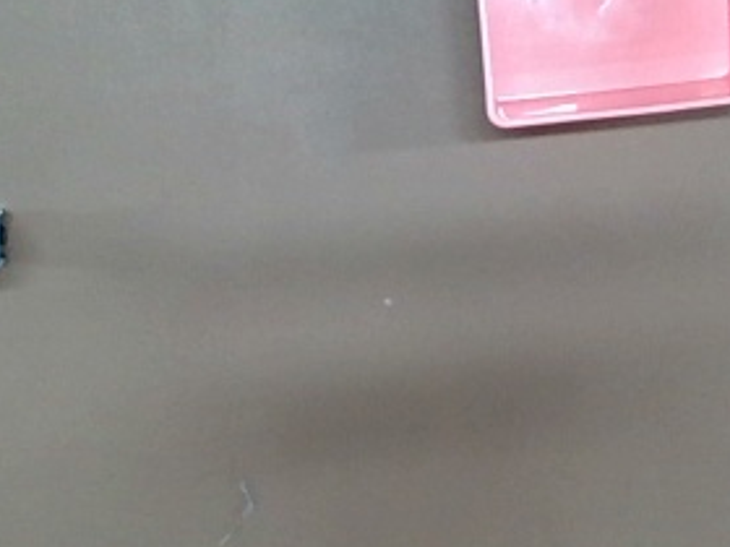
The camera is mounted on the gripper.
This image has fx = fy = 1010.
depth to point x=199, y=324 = 21.9 in.
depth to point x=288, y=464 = 22.5 in.
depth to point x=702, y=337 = 21.9 in.
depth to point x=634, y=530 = 22.7 in.
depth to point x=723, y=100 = 19.0 in.
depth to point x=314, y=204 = 21.4 in.
